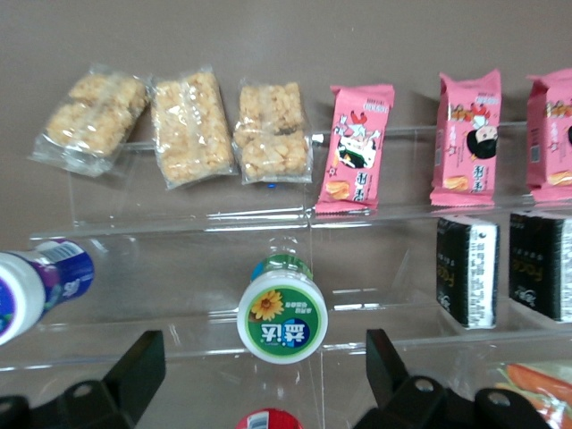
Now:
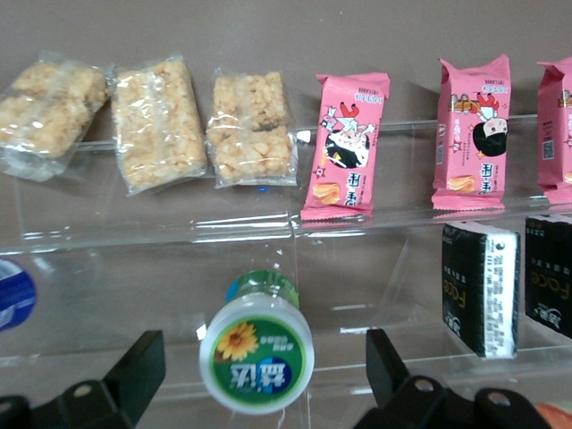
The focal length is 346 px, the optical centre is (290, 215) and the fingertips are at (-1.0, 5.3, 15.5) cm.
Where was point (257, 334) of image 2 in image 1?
[283, 300]
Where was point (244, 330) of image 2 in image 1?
[273, 296]
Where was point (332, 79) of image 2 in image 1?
[344, 91]
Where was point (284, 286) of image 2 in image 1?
[302, 267]
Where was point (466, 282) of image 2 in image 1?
[454, 266]
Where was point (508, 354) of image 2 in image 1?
[487, 325]
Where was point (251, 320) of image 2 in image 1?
[278, 288]
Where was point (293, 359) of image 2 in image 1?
[311, 321]
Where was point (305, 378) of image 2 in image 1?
[320, 336]
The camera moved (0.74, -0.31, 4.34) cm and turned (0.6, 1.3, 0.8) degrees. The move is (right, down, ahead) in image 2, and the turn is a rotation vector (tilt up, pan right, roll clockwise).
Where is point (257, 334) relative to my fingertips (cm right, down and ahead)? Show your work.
Same point in image 1: (283, 300)
Lens distortion: small
Without the rotation = (283, 300) rotated by (-0.6, -1.3, -0.8) degrees = (276, 304)
Shift in y = 304 - 334 = -30 px
Pixels from centre = 304 - 215 = 89 px
Depth = (focal length · move down - pixels from centre · move ahead) / shift = (346 · (-0.31) - 89 · 4.34) / (-30) = (-107.26 - 386.26) / (-30) = -493.52 / (-30) = 16.5 cm
Right of the camera = (x - centre x) · depth / focal length = (257 - 290) · 16.5 / 346 = -1.6 cm
Down from the camera = (y - centre y) · depth / focal length = (334 - 215) · 16.5 / 346 = 5.7 cm
From the fingertips = (right, down, depth) - fingertips = (-1.6, 5.7, 16.5) - (-1.0, 5.3, 15.5) = (-0.6, 0.4, 1.0) cm
Between the fingers? maybe
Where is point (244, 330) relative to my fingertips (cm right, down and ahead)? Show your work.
Same point in image 1: (273, 296)
Lens distortion: small
Without the rotation = (273, 296) rotated by (-0.6, -1.3, -0.8) degrees = (266, 300)
Shift in y = 300 - 330 = -30 px
Pixels from centre = 300 - 215 = 85 px
Depth = (focal length · move down - pixels from centre · move ahead) / shift = (346 · (-0.31) - 85 · 4.34) / (-30) = (-107.26 - 368.9) / (-30) = -476.16 / (-30) = 15.9 cm
Right of the camera = (x - centre x) · depth / focal length = (244 - 290) · 15.9 / 346 = -2.1 cm
Down from the camera = (y - centre y) · depth / focal length = (330 - 215) · 15.9 / 346 = 5.3 cm
From the fingertips = (right, down, depth) - fingertips = (-2.1, 5.3, 15.9) - (-1.0, 5.3, 15.5) = (-1.1, 0.0, 0.4) cm
Between the fingers? yes
